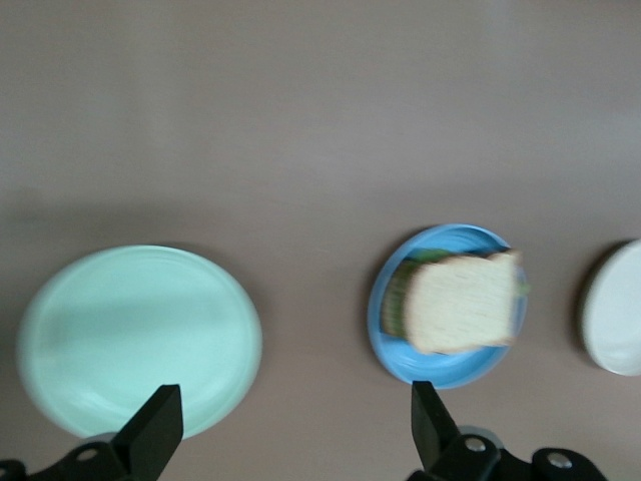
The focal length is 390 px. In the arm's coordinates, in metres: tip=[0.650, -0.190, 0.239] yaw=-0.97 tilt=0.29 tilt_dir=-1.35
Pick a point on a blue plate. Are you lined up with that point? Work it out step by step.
Blue plate: at (448, 371)
Where the gripper would land: (249, 261)
Offset right in the picture ≈ 0.230 m
Offset up in the picture ≈ -0.152 m
Picture right, in the arm's axes = (cos(yaw), sin(yaw)) = (cos(-0.97), sin(-0.97)) = (0.565, -0.825)
Picture up, in the arm's axes = (-sin(yaw), cos(yaw)) = (0.825, 0.565)
Move = offset right * picture right + offset up * picture up = 0.230 * (0.565, -0.825) + (-0.152) * (0.825, 0.565) = (0.005, -0.276) m
New position = tip + move = (0.650, -0.190) + (0.005, -0.276) = (0.655, -0.466) m
Length of the move = sqrt(0.005^2 + (-0.276)^2) = 0.276 m
Lined up (within 0.02 m)? 0.276 >= 0.02, so no
